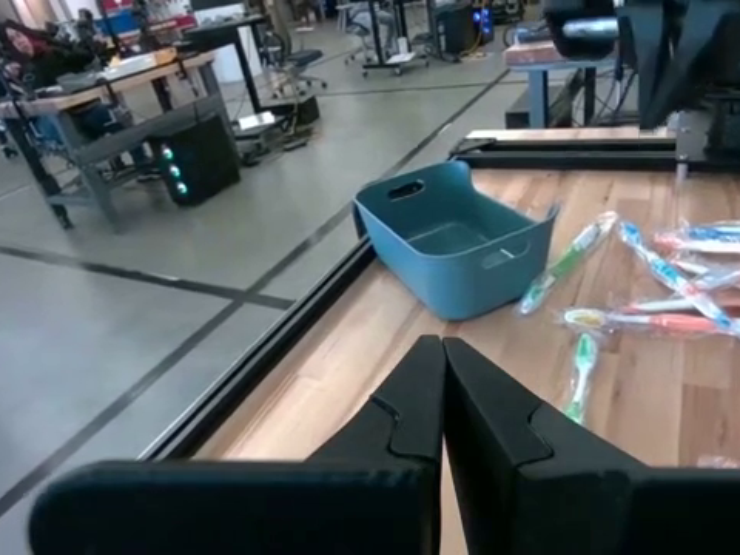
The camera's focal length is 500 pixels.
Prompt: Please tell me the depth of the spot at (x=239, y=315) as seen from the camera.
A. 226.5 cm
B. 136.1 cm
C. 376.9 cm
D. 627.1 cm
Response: A.

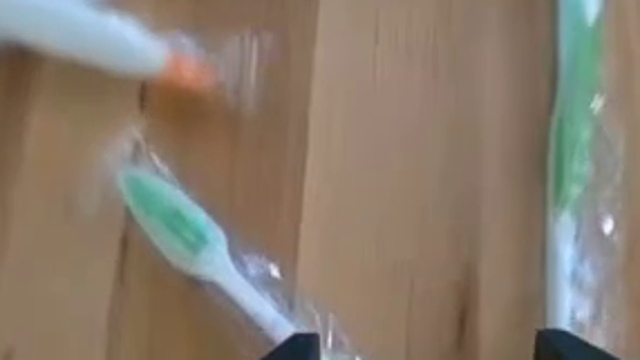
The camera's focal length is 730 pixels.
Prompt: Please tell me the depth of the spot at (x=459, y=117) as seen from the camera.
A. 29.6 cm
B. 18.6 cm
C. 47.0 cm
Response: B.

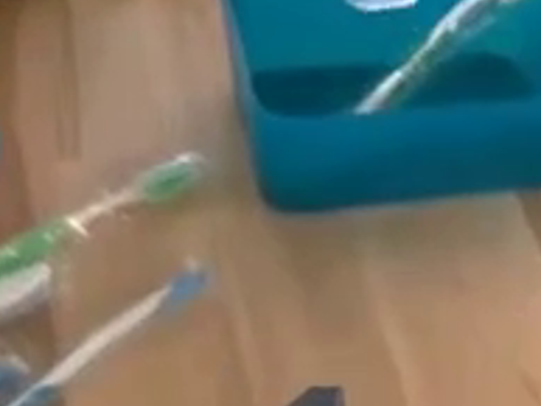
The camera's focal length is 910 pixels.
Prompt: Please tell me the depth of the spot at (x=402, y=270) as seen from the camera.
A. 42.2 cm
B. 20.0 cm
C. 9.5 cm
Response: A.

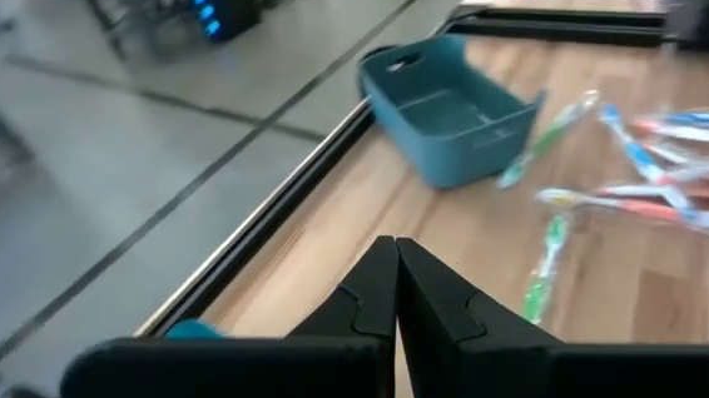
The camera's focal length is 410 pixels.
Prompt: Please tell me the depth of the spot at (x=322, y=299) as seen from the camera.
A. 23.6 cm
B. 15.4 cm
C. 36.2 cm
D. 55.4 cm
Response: C.

